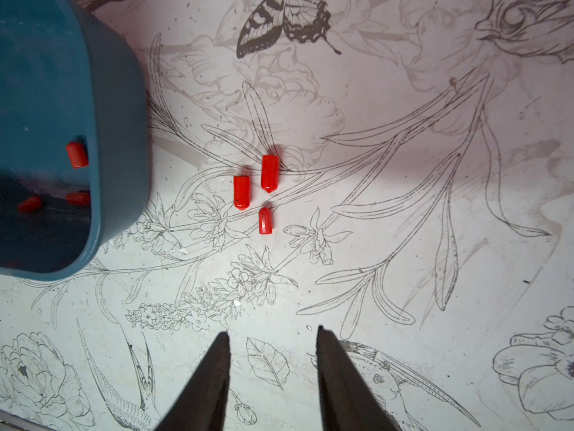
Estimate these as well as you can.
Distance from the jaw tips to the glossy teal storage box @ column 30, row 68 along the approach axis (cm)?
16.4 cm
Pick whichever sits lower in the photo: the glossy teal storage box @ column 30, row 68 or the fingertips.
the fingertips
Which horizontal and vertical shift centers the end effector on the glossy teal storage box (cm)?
20.2 cm left, 8.9 cm up
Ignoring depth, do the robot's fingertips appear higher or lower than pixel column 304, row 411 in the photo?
higher
